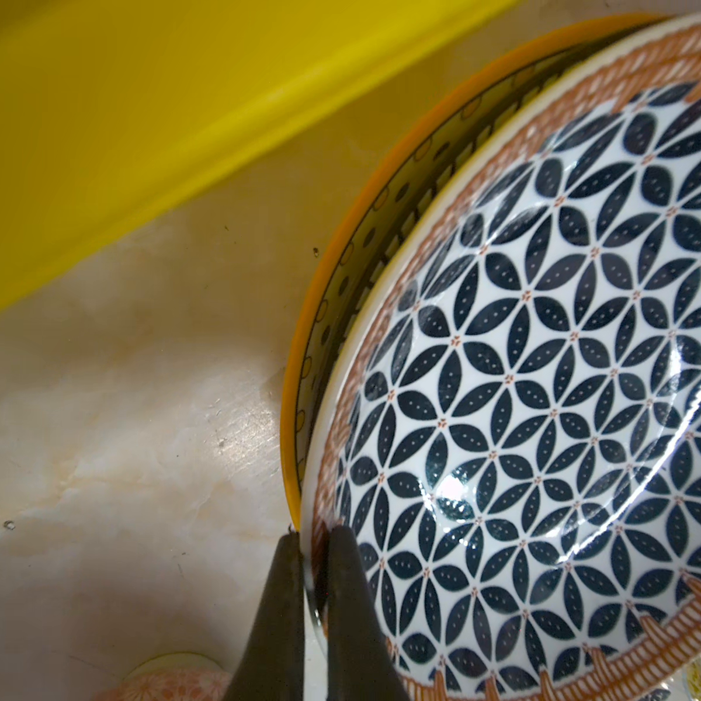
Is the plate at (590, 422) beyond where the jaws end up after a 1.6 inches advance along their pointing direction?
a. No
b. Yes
b.

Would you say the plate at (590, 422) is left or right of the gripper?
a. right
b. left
a.

